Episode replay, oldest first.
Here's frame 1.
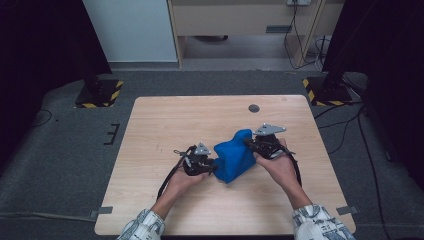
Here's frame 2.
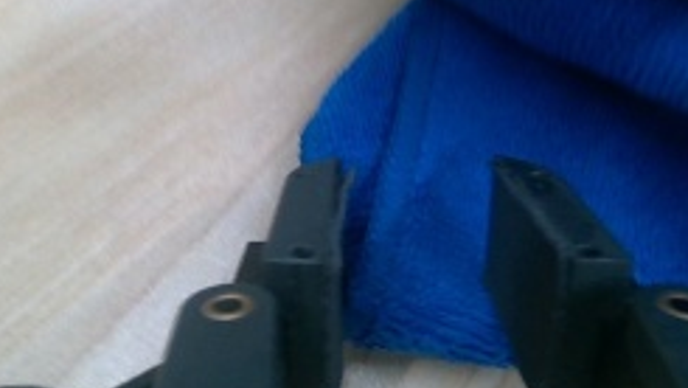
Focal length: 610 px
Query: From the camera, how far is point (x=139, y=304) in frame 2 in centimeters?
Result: Around 11.4 cm.
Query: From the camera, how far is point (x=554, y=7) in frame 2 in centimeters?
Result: The depth is 11.6 cm.
